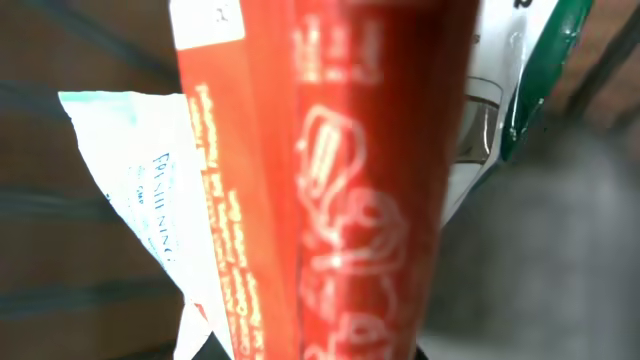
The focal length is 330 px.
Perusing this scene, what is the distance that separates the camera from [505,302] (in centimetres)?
21.7

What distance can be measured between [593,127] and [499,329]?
145 millimetres

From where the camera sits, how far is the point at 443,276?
23.4 centimetres

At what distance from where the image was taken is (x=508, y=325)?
0.700 feet

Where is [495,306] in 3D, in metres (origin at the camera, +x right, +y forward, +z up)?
(0.118, 0.219, -0.085)

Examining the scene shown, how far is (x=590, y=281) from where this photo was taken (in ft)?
0.657

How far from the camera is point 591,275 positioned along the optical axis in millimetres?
201

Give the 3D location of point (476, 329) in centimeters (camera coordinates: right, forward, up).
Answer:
(10.6, 22.0, -10.2)

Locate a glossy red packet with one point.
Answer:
[340, 200]

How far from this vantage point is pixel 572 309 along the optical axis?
20.2 centimetres

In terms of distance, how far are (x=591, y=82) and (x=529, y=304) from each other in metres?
0.142

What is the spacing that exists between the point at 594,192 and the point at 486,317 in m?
0.108

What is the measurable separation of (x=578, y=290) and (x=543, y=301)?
0.069 ft

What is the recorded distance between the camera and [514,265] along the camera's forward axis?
0.219 meters

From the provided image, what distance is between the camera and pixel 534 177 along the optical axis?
0.737ft
